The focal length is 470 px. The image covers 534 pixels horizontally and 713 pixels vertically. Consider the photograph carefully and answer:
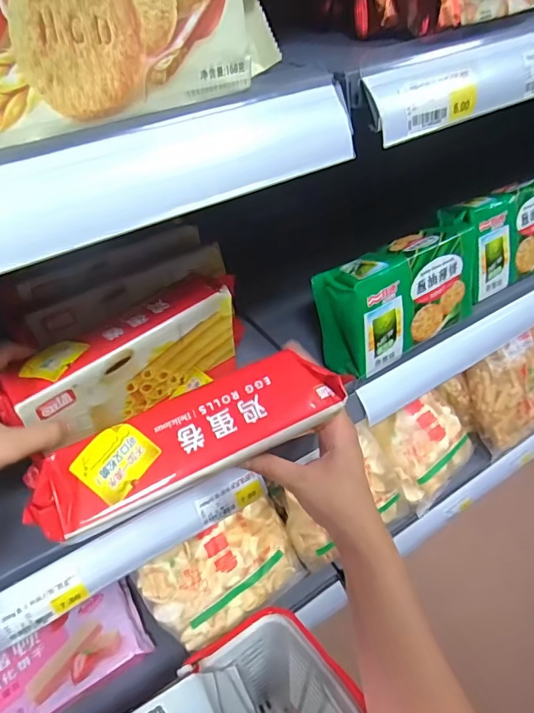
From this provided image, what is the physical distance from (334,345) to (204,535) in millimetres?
344

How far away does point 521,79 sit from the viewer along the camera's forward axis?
33.7 centimetres

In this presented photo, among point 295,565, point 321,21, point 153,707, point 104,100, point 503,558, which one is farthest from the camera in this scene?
point 503,558

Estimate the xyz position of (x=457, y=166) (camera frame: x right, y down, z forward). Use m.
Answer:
(0.371, -0.370, 0.922)

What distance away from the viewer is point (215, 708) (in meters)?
0.503

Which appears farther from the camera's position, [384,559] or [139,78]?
[384,559]

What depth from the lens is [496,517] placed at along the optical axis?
1040mm

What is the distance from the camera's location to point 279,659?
2.167 ft

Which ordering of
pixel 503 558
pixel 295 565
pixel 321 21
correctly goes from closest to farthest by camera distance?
pixel 321 21
pixel 295 565
pixel 503 558

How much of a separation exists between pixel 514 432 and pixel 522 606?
0.498 m

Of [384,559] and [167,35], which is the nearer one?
[167,35]

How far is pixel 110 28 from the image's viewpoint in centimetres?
22.5

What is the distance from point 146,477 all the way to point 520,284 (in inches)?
19.12

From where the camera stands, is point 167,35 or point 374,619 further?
point 374,619

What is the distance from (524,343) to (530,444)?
18.4 centimetres

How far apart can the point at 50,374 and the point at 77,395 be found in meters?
0.024

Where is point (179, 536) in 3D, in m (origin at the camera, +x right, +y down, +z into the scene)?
(-0.074, 0.153, 0.402)

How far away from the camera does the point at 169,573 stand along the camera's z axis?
2.052 ft

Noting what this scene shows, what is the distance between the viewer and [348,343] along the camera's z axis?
46.3 centimetres

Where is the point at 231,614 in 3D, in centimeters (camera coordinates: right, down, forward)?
(-4.7, 34.3, 63.1)

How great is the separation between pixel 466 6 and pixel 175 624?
0.700m

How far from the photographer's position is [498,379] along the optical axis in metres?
0.762

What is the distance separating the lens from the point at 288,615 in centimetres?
58.6
